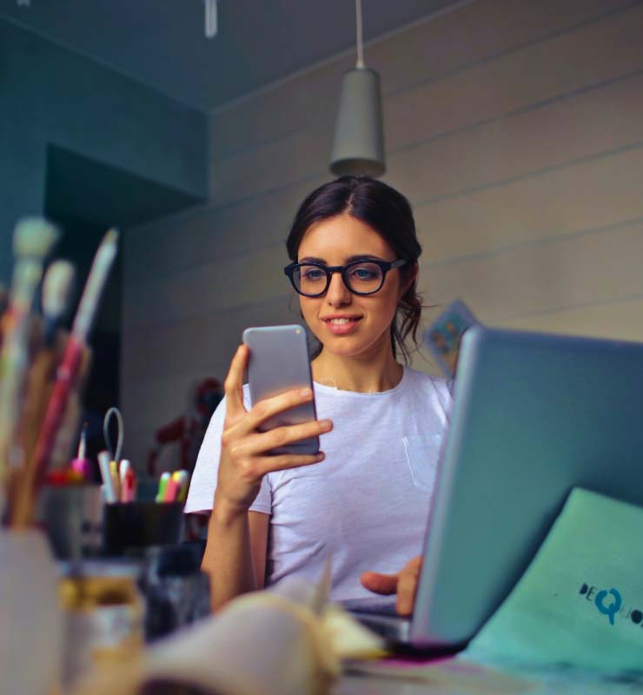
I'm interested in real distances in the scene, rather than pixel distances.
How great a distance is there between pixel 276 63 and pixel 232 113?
0.50m

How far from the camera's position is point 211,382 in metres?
3.74

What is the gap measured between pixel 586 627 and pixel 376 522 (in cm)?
63

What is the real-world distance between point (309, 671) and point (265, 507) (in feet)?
2.86

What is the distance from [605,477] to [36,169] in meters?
3.08

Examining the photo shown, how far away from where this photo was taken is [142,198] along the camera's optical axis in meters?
3.99

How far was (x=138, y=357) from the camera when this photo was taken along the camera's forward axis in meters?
4.22

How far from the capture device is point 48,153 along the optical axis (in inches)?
133

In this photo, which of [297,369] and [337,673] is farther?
[297,369]

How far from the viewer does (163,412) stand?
13.1 ft

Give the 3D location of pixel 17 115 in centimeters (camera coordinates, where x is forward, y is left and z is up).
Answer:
(321, 130, 99)

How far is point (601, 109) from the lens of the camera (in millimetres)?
2779

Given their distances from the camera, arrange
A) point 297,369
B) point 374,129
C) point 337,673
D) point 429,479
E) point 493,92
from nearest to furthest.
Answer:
point 337,673 < point 297,369 < point 429,479 < point 374,129 < point 493,92

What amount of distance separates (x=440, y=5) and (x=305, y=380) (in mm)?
2730

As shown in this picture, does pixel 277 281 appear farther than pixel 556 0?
Yes

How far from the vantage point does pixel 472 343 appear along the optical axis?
2.05ft

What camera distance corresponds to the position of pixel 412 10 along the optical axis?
10.5ft

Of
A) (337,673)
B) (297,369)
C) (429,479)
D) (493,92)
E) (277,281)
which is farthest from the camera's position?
(277,281)

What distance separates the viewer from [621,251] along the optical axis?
8.80 feet

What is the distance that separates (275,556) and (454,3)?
2.68 meters

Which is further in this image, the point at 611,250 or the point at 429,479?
the point at 611,250

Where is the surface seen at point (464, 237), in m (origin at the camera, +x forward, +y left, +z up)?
(3.09, -0.59, 0.45)

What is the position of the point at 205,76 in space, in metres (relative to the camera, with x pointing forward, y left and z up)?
(3.64, 0.56, 1.32)
